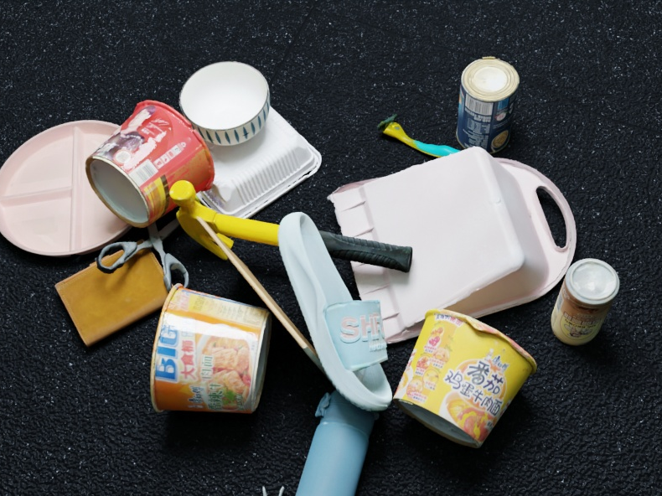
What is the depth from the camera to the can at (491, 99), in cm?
103.9
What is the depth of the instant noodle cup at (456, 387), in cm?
85.3
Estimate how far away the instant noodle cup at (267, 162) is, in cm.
106.2
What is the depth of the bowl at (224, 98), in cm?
101.9
